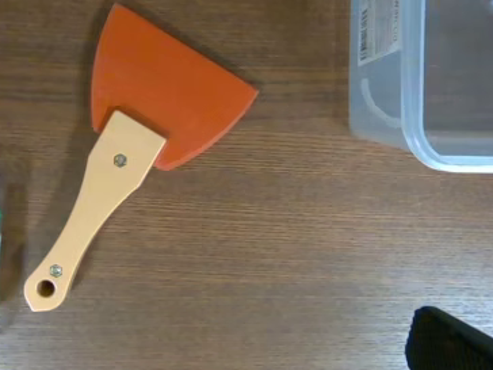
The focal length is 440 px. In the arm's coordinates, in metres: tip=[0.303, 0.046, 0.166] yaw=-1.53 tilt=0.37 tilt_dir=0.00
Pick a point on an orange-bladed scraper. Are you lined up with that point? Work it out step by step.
Orange-bladed scraper: pixel (169, 100)
Spot straight below the gripper: (196, 206)
Error right in the picture ≈ -0.015 m
Error up in the picture ≈ 0.063 m
Picture right, in the arm's axes = (cos(yaw), sin(yaw)) = (cos(-1.53), sin(-1.53)) = (0.041, -0.999)
Picture up, in the arm's axes = (-sin(yaw), cos(yaw)) = (0.999, 0.041)
Move = error right × picture right + error up × picture up = -0.015 × (0.041, -0.999) + 0.063 × (0.999, 0.041) = (0.062, 0.018) m
Goal = tip + move = (0.303, 0.046) + (0.062, 0.018) = (0.365, 0.064) m
Length of the move = √(0.062² + 0.018²) = 0.065 m
Lined up (within 0.02 m)? 0.065 ≥ 0.02, so no
